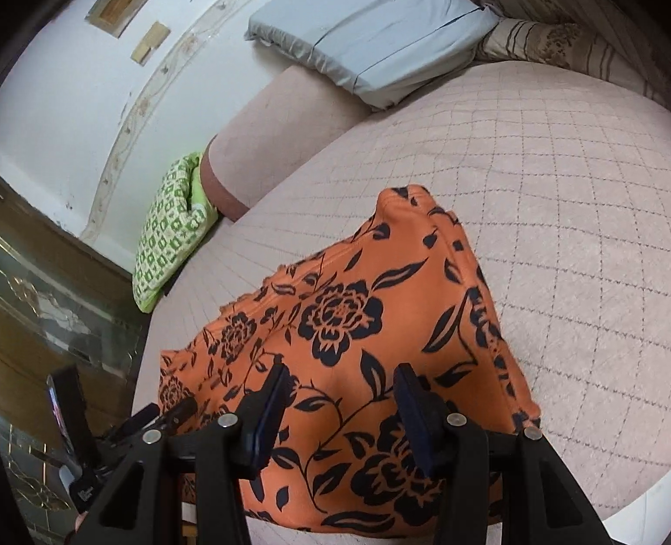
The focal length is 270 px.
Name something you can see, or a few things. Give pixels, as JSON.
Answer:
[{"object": "glass-fronted cabinet", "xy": [51, 295]}, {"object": "striped cushion", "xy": [551, 43]}]

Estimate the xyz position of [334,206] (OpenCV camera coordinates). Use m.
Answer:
(-0.002, -0.093, 0.369)

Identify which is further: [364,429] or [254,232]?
[254,232]

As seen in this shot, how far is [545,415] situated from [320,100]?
0.643 metres

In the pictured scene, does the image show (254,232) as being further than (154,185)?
No

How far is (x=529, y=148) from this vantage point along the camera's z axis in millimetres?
196

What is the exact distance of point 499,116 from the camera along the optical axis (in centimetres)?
24.4

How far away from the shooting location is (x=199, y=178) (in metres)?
0.748

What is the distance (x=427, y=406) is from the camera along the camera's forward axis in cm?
8.0

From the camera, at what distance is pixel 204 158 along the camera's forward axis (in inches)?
27.71

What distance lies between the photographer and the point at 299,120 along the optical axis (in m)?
0.550

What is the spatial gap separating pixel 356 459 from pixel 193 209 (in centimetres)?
76.1

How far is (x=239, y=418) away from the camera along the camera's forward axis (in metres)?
0.075

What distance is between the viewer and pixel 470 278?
0.450 feet

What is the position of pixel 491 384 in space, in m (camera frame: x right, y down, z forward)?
(0.071, 0.049, 0.100)

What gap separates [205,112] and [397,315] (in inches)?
38.78

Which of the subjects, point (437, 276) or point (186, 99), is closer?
point (437, 276)

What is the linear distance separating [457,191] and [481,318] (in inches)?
6.15
